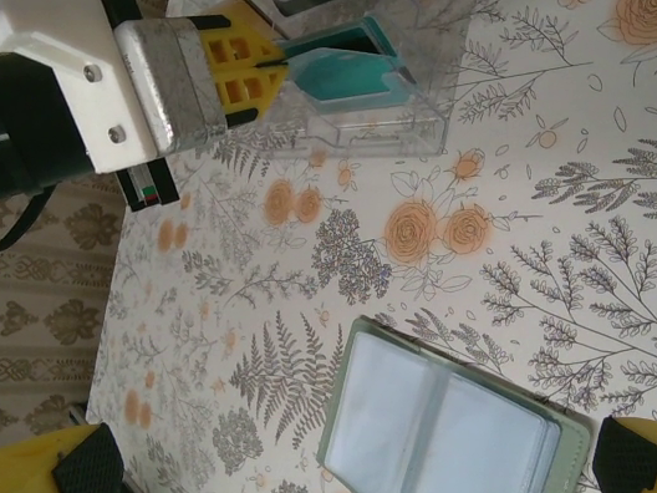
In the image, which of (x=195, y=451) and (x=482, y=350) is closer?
(x=482, y=350)

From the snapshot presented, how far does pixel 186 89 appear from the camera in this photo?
0.538 ft

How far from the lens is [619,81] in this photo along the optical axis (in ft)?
0.743

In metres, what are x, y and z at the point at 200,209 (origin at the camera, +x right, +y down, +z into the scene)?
(-0.134, -0.038, 0.520)

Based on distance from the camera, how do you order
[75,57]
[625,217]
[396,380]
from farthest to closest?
[396,380] > [625,217] > [75,57]

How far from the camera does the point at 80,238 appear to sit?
2.338 ft

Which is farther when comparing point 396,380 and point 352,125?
point 352,125

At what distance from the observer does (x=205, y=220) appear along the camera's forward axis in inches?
19.96

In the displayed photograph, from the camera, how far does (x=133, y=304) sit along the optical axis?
61.4cm

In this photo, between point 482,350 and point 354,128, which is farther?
point 354,128

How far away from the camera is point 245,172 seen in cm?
46.5

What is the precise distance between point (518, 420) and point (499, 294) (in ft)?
0.212

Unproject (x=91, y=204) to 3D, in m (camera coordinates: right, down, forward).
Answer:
(-0.342, -0.060, 0.718)

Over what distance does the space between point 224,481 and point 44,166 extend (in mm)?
308

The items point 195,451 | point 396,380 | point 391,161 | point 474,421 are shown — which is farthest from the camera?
point 195,451

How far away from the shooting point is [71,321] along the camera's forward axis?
0.716 m

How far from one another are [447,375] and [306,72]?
19.3cm

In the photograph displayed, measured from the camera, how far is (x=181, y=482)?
0.464m

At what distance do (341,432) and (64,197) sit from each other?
1.868 ft

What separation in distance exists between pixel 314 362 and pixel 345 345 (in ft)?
0.110

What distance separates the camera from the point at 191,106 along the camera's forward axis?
0.543ft

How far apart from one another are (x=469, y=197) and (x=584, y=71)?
0.086 m

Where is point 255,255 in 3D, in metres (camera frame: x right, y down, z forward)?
(-0.063, 0.008, 0.431)
